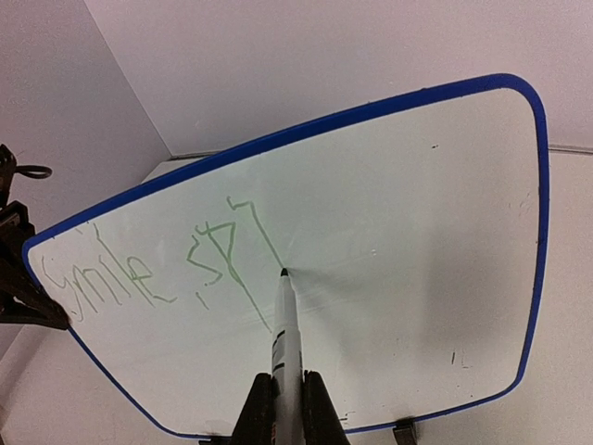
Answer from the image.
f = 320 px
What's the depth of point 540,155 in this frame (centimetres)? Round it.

10 centimetres

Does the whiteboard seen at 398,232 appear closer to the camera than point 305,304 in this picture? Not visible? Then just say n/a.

Yes

